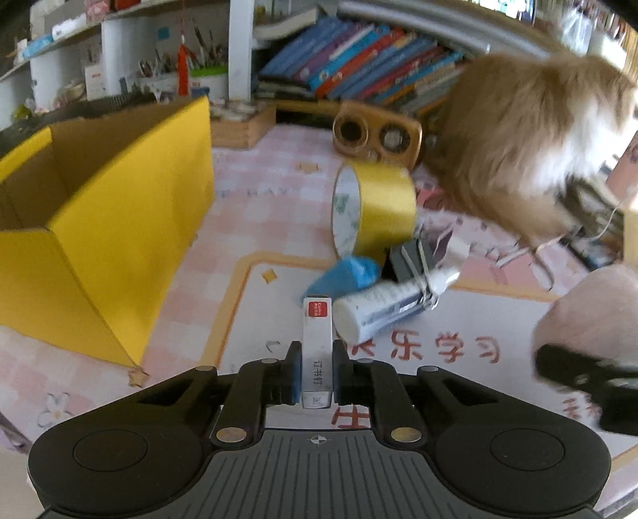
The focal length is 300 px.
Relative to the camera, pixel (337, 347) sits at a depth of 12 cm.
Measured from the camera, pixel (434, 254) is 23 cm away.
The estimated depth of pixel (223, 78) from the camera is 53 cm.
